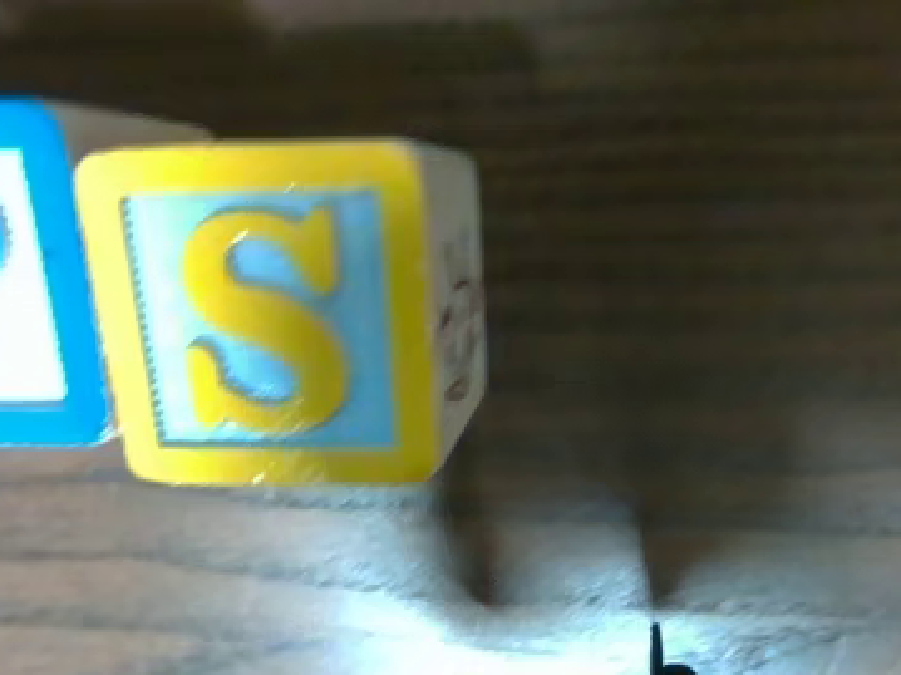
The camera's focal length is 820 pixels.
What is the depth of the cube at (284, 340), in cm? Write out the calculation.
Physical span ≈ 3.0 cm
Edge pixels: (277, 141), (289, 482)
Span in the image = √((289 − 277)² + (482 − 141)²) = 341 px
Distance from the camera = focal length × physical span ÷ span in the image = 820 × 3.0 ÷ 341 = 7.2 cm
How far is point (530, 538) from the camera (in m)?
0.109
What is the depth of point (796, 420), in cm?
10.2
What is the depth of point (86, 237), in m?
0.070
